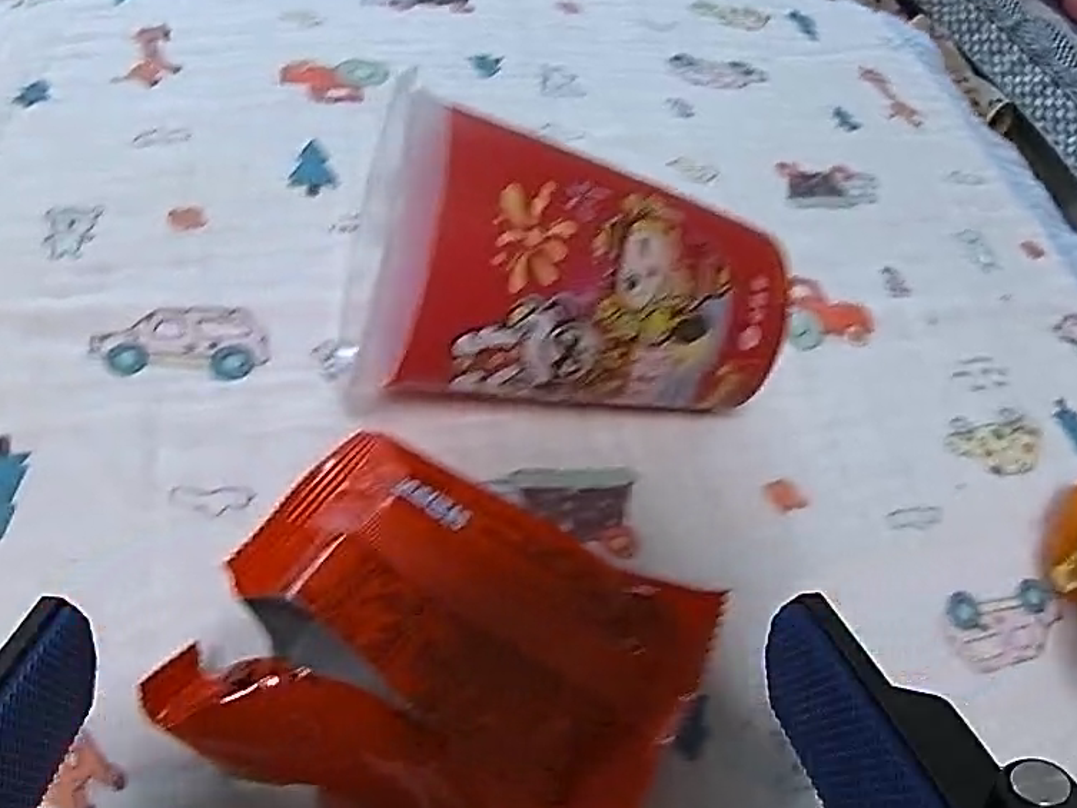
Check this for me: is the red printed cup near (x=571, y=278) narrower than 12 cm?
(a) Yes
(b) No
(a)
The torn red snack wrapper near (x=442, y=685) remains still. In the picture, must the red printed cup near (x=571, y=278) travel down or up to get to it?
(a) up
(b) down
(b)
